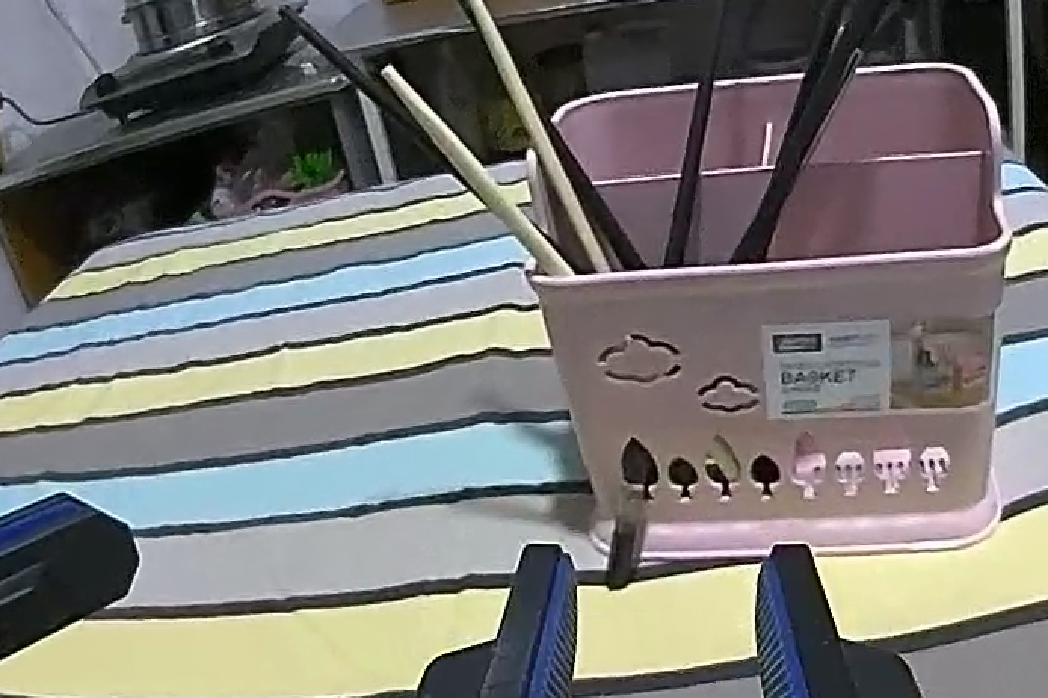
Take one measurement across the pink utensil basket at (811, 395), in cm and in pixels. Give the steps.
Actual size ≈ 13.7 cm
Edge pixels: (546, 325), (999, 302)
Size in pixels = sqrt((999 - 546)^2 + (325 - 302)^2) = 454 px
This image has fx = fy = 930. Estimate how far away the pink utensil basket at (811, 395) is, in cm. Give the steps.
Distance from the camera = focal length * actual size / size in pixels = 930 * 13.7 / 454 = 28.1 cm
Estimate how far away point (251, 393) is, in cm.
46.6
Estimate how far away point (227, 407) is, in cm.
45.8
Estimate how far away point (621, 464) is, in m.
0.312
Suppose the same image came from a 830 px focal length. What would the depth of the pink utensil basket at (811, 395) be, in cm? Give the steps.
Distance from the camera = focal length * actual size / size in pixels = 830 * 13.7 / 454 = 25.0 cm
